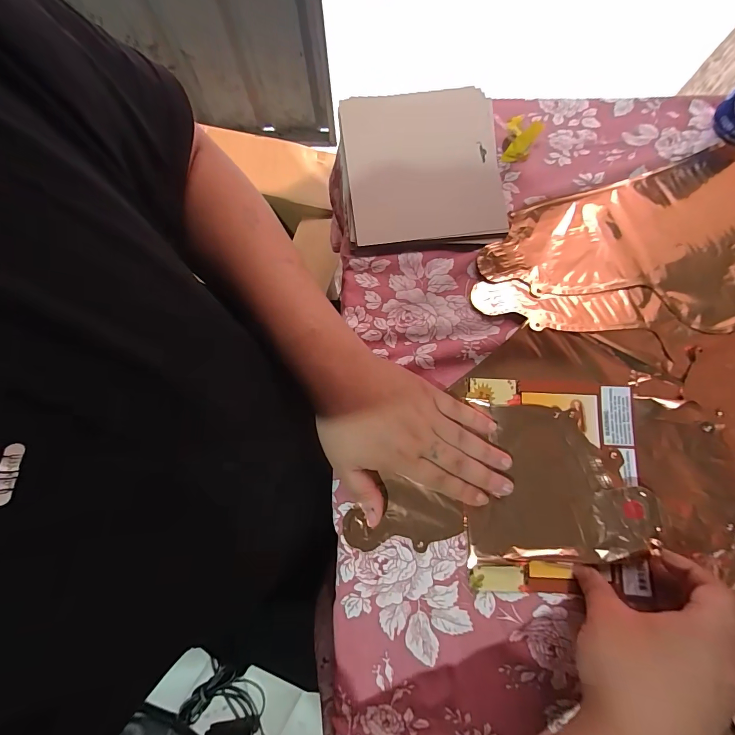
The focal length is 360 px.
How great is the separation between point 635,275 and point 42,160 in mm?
491

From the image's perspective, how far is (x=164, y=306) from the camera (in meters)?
0.229

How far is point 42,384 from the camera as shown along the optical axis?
0.170 meters

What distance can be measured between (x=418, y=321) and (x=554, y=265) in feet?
0.532

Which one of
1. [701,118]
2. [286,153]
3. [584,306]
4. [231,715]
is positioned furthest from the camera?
[286,153]

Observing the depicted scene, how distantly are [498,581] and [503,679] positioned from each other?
3.01 inches

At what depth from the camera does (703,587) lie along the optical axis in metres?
0.266

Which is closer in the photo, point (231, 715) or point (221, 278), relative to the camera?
point (221, 278)

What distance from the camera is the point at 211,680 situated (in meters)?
0.590

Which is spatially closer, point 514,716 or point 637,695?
point 637,695

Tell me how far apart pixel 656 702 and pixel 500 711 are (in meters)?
0.146

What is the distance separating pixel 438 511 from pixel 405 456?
0.067 meters

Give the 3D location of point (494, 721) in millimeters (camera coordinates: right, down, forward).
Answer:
(107, 299, 305)

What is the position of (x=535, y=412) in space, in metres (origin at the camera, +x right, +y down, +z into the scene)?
(0.166, 0.045, 0.357)

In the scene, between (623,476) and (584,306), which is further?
(584,306)

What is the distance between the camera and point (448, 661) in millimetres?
314

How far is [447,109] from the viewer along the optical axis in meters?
0.445

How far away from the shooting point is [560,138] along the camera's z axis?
42.9 centimetres

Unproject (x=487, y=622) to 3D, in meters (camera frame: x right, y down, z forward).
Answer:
(0.106, 0.225, 0.318)

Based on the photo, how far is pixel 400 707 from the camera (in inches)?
12.07

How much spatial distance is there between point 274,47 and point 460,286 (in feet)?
3.954

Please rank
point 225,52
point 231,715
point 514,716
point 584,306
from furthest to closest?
1. point 225,52
2. point 231,715
3. point 584,306
4. point 514,716

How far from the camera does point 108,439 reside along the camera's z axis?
200mm
